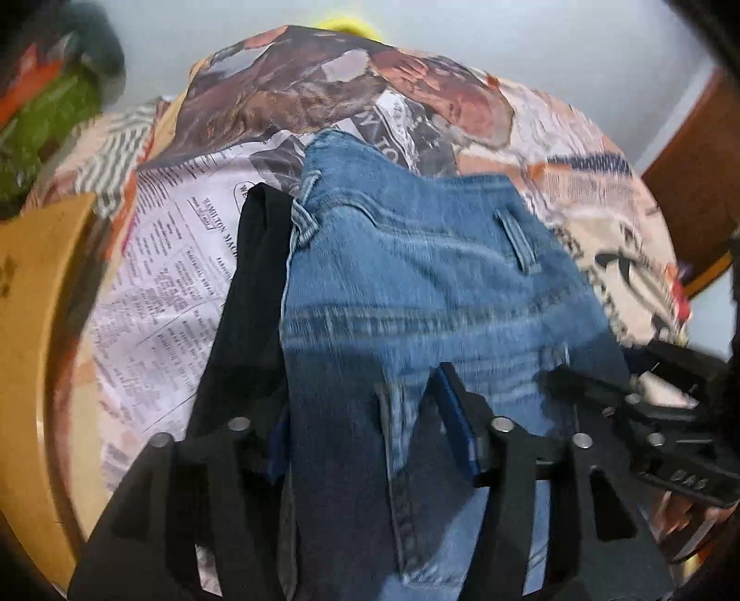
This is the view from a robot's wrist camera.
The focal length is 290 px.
Q: Can you tell if pixel [431, 449] is closer to the camera than the black garment at [249, 287]?
A: yes
Q: Can you tell if pixel [249, 370] is closer to the camera than pixel [231, 210]?
A: yes
Q: Can you tell if pixel [232, 314] is closer to the camera than pixel [398, 321]?
A: no
Q: Can you tell if pixel [397, 265] is closer to the camera than the printed bedspread at [175, 276]?
A: yes
Q: How far away from the viewer does the folded blue jeans at [431, 287] sit?
A: approximately 12.8 cm
Q: Estimate the camera's range to pixel [554, 368].
A: approximately 12.7 cm
Q: Between the black garment at [249, 287] and the printed bedspread at [175, 276], what's the distance?
A: approximately 5.6 cm
